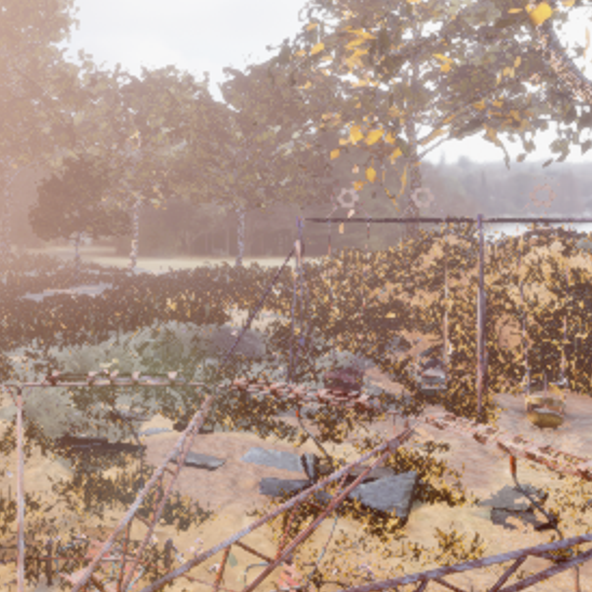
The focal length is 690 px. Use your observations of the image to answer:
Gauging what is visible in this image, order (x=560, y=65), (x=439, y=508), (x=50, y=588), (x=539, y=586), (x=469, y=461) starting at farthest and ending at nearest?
(x=560, y=65)
(x=469, y=461)
(x=439, y=508)
(x=539, y=586)
(x=50, y=588)

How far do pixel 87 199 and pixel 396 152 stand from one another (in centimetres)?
2097

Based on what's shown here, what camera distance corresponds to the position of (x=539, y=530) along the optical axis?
15.9 meters

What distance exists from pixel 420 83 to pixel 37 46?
32154 millimetres

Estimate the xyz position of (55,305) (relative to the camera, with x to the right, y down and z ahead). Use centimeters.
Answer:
(-1315, 47, 3615)

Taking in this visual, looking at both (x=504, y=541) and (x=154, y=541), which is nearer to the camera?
(x=154, y=541)

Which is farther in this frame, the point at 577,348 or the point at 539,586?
the point at 577,348

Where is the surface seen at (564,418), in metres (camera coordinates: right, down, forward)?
(8.14, 3.58, 24.63)

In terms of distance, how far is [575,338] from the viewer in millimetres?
28045

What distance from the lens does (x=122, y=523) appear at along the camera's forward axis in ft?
20.9

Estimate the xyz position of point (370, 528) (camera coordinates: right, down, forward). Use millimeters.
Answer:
(1280, 4454, 14992)

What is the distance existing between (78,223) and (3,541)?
33494 millimetres

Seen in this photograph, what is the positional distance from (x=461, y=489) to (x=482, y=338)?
728 centimetres

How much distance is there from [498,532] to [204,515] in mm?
5936

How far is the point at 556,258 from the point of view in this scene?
34047 millimetres

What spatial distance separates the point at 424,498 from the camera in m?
17.0

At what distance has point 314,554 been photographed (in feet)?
43.5

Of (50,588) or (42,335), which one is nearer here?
(50,588)

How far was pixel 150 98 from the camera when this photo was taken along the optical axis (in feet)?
215

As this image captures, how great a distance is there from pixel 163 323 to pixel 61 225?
647 inches

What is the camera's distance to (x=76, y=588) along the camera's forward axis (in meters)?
5.45

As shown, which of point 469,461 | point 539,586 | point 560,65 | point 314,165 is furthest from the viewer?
point 314,165

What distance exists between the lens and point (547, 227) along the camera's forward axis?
38482mm
